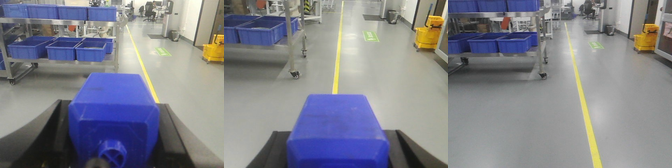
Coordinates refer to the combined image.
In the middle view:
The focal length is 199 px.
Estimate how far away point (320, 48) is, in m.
3.195
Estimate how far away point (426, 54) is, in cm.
310.5
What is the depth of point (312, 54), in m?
2.969
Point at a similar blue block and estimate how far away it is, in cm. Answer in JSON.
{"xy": [336, 114], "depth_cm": 9.8}
